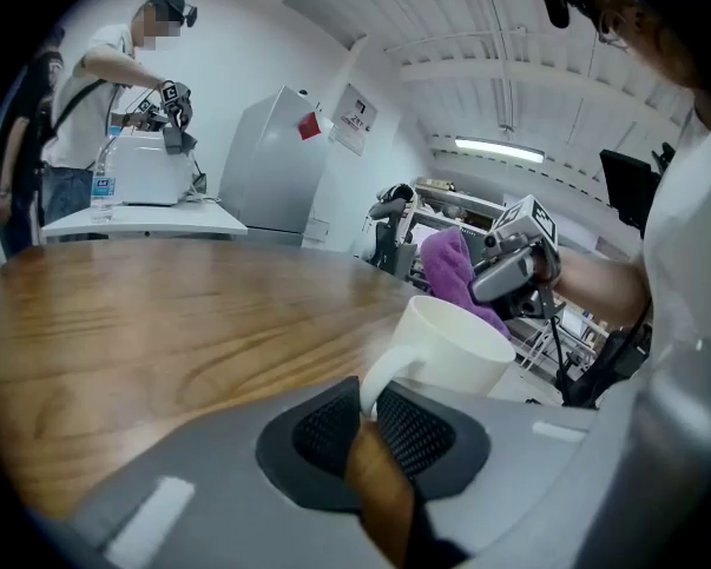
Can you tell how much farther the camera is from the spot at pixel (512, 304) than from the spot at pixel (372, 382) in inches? around 4.1 inches
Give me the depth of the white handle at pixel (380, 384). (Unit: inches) around 3.7 inches
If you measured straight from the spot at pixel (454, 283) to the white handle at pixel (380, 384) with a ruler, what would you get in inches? around 5.0 inches
